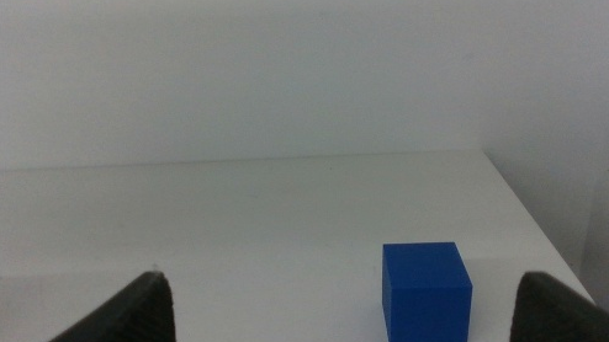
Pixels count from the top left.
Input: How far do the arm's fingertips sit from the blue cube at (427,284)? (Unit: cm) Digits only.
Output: 23.5
